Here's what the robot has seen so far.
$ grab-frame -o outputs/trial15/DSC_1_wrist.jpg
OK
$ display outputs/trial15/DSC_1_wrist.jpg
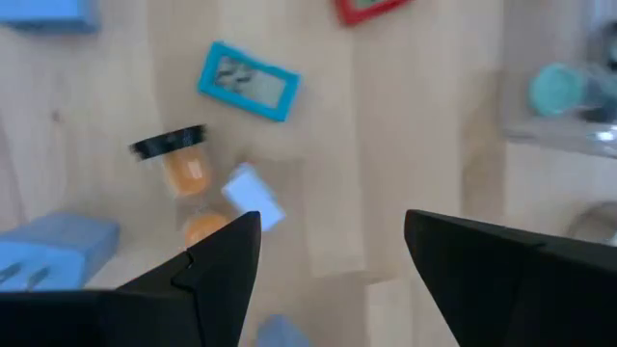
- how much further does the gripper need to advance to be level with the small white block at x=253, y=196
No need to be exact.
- The forward offset of the small white block at x=253, y=196 from the gripper's fingertips along the tool axis is 6 cm.
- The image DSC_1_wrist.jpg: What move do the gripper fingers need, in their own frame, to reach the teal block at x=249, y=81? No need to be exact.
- To touch the teal block at x=249, y=81, the robot must shift its gripper 5 cm to the left, 4 cm up and 13 cm forward.
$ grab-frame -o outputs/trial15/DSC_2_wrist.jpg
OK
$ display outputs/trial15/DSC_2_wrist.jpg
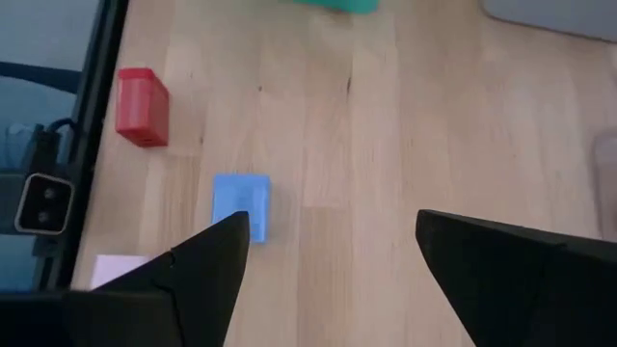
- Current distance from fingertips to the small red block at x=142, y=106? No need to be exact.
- The small red block at x=142, y=106 lies roughly 22 cm from the fingertips.
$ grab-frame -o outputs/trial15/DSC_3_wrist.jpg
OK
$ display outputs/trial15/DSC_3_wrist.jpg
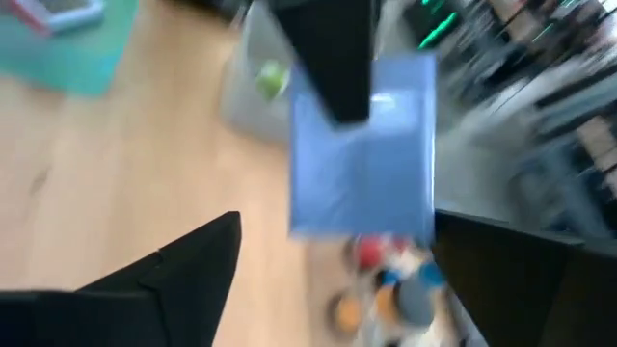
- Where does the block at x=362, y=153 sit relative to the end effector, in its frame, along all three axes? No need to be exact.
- Using the gripper's own axes, the move from the fingertips to the block at x=362, y=153 is 1 cm to the right, 3 cm up and 0 cm back.
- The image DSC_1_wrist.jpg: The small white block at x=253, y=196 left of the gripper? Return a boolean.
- True
